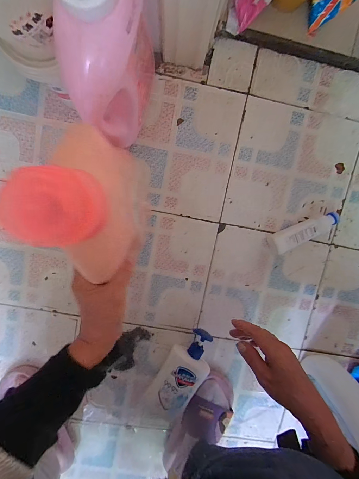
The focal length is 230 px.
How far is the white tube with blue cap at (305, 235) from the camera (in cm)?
48.0
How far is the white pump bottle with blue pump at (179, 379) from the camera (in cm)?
49.5
